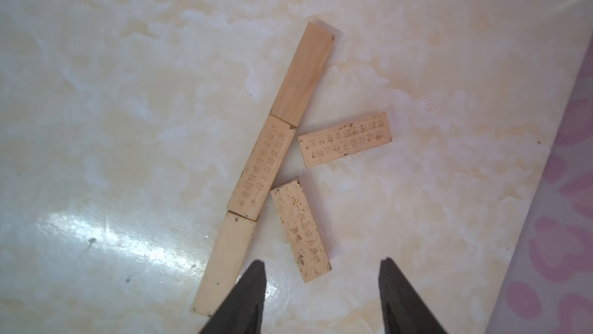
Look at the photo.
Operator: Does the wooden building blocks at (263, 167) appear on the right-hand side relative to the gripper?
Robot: No
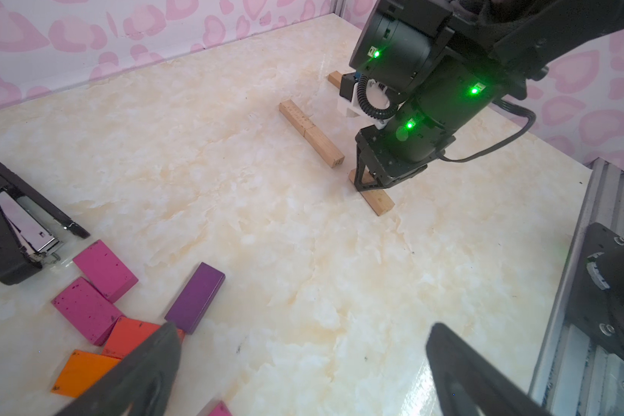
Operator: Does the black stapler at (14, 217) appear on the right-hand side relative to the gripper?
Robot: No
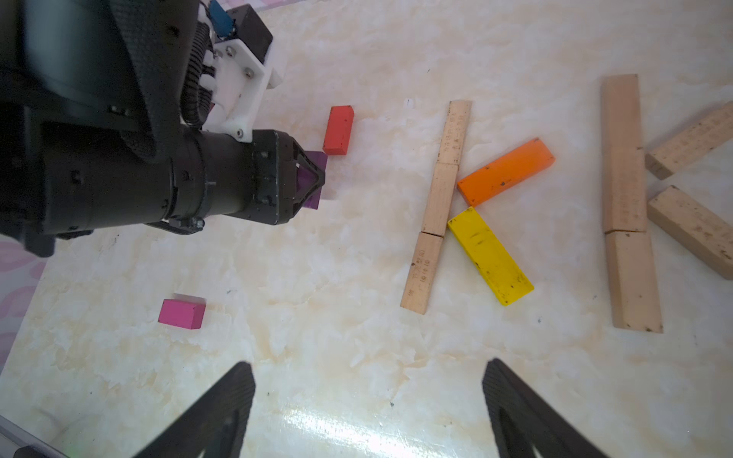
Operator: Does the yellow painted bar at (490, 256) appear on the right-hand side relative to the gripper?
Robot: Yes
